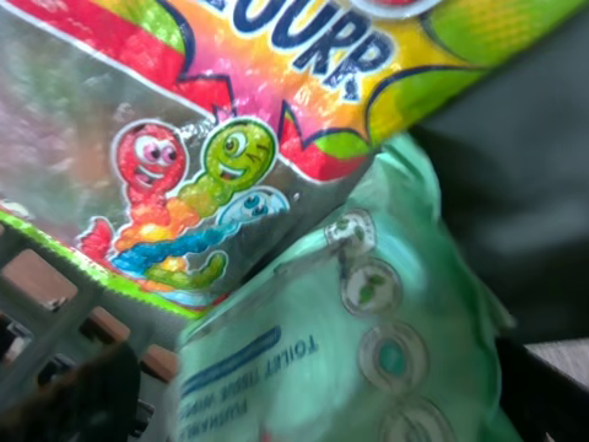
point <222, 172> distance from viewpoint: 9.5 cm.
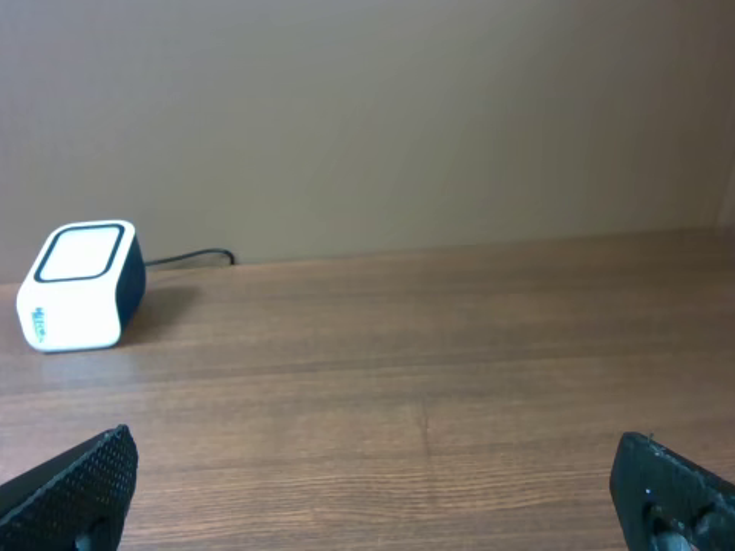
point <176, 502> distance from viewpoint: 30.9 cm.
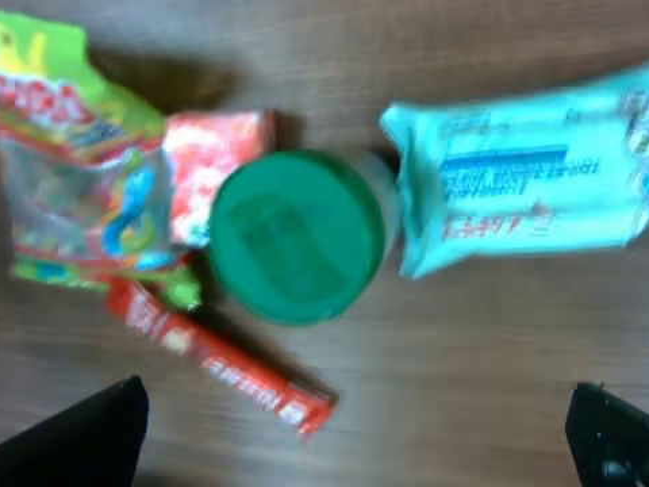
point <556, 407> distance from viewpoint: 22.8 cm.
